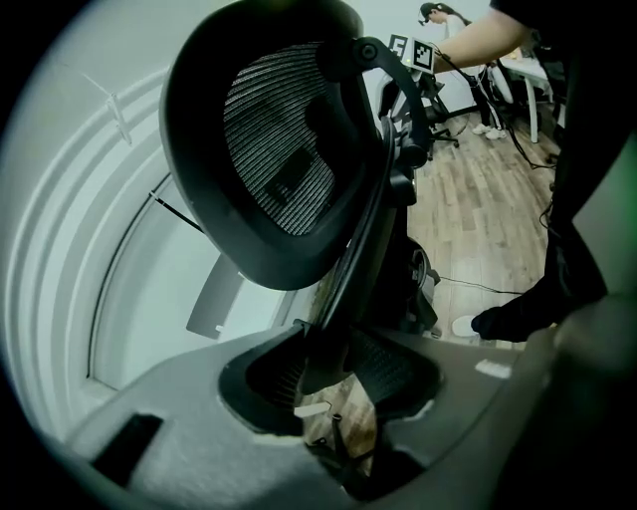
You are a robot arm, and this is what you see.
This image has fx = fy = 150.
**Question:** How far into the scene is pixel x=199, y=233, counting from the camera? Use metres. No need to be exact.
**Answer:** I'd estimate 1.07 metres.

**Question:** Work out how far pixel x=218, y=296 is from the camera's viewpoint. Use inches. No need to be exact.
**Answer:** Somewhere near 36 inches.

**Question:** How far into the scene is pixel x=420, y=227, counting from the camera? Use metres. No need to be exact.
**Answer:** 1.16 metres.

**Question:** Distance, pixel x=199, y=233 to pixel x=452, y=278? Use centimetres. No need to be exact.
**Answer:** About 194 centimetres.

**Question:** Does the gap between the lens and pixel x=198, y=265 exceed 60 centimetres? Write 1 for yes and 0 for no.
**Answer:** 1

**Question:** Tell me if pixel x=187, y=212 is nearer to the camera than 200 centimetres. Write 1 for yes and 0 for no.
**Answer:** 1

